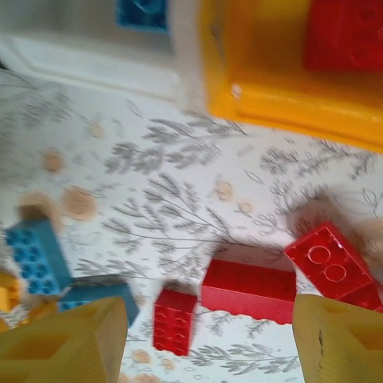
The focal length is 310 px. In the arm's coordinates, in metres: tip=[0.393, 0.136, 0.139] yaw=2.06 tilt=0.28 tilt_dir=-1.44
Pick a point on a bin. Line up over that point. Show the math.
Bin: at (323, 111)
Where the gripper would land: (255, 183)
Offset right in the image ≈ 0.034 m
Offset up in the image ≈ 0.051 m
Image right, in the arm's axes = (cos(yaw), sin(yaw)) = (cos(2.06), sin(2.06)) = (-0.470, 0.883)
Image up, in the arm's axes = (-sin(yaw), cos(yaw)) = (-0.883, -0.470)
Move = offset right * image right + offset up * image up = 0.034 * (-0.470, 0.883) + 0.051 * (-0.883, -0.470) = (-0.061, 0.006) m
New position = tip + move = (0.393, 0.136) + (-0.061, 0.006) = (0.332, 0.142) m
Distance to move = sqrt((-0.061)^2 + 0.006^2) = 0.061 m
Already lined up (within 0.02 m)? 0.061 >= 0.02, so no
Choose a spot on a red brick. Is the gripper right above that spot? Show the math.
Red brick: at (363, 32)
Where the gripper would land: (255, 183)
Offset right in the image ≈ 0.050 m
Offset up in the image ≈ 0.086 m
Image right, in the arm's axes = (cos(yaw), sin(yaw)) = (cos(2.06), sin(2.06)) = (-0.470, 0.883)
Image up, in the arm's axes = (-sin(yaw), cos(yaw)) = (-0.883, -0.470)
Move = offset right * image right + offset up * image up = 0.050 * (-0.470, 0.883) + 0.086 * (-0.883, -0.470) = (-0.099, 0.004) m
New position = tip + move = (0.393, 0.136) + (-0.099, 0.004) = (0.294, 0.140) m
Distance to move = sqrt((-0.099)^2 + 0.004^2) = 0.099 m
Lined up (within 0.02 m)? 0.099 >= 0.02, so no
